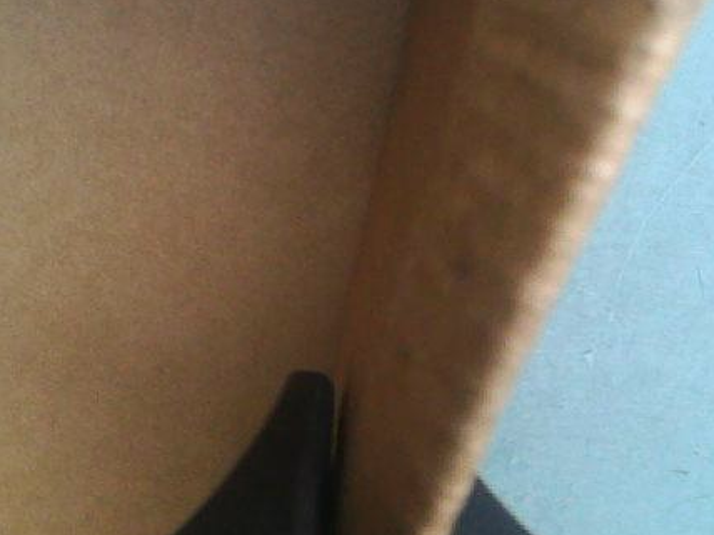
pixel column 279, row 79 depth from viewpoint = 16 cm.
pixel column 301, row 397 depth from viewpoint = 11 cm.
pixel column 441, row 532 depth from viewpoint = 8 cm.
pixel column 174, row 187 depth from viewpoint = 16 cm.
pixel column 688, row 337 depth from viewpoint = 29 cm.
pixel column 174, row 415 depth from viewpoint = 18 cm.
